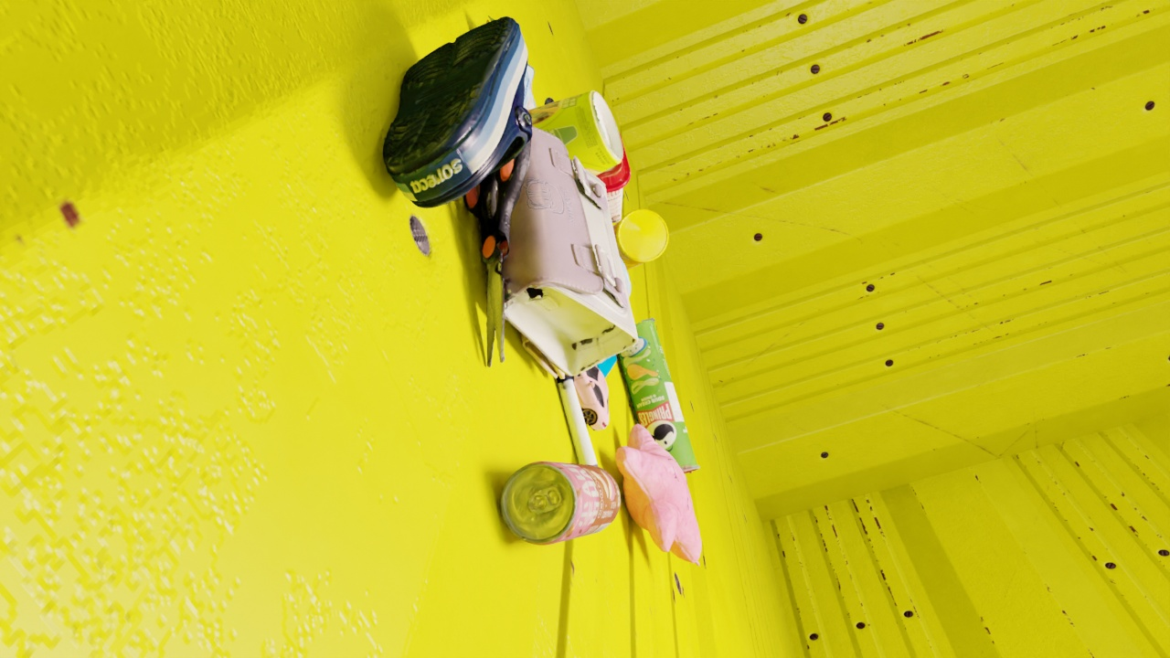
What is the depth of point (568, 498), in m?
0.609
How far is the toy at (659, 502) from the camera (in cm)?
101.3
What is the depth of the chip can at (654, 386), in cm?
125.3
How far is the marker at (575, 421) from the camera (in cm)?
84.5
